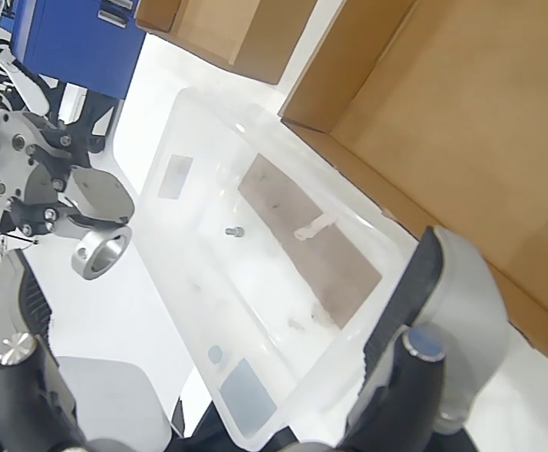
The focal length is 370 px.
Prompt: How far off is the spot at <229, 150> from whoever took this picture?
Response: 468 mm.

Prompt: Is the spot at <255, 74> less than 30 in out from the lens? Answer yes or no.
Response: Yes.

